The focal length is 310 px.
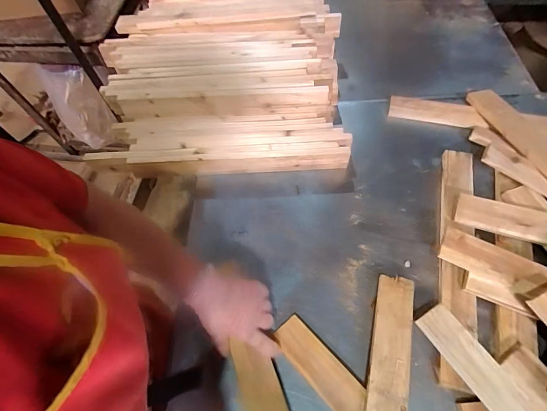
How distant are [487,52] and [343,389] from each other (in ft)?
3.41

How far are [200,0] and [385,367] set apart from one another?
3.761 ft

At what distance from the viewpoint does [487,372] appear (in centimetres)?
49.1

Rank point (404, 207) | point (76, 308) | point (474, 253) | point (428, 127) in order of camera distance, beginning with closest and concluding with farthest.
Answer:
1. point (76, 308)
2. point (474, 253)
3. point (404, 207)
4. point (428, 127)

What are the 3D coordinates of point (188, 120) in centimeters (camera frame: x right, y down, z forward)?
(-21.2, -21.1, 77.3)

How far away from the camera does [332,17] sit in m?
0.89

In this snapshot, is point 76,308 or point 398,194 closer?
point 76,308

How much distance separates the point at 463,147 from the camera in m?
0.76

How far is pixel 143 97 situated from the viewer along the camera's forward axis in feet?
2.46

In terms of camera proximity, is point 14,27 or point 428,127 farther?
point 14,27

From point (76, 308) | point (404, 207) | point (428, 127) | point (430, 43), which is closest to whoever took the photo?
point (76, 308)

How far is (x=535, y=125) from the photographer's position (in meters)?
0.75

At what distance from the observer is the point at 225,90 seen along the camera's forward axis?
74.4cm

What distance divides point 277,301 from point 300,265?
0.09 m

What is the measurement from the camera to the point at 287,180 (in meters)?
0.74

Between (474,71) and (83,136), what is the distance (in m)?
1.77

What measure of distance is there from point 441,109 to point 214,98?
1.932ft

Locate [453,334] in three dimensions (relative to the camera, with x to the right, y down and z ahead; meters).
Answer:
(0.302, 0.216, 0.520)

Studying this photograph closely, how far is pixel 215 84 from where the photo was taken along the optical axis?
2.492 ft

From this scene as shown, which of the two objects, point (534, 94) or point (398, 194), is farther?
point (534, 94)

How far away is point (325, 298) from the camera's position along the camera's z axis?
1.961ft

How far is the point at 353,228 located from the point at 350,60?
1.938 ft

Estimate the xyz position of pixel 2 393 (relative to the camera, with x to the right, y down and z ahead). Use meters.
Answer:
(-0.165, 0.115, 0.189)
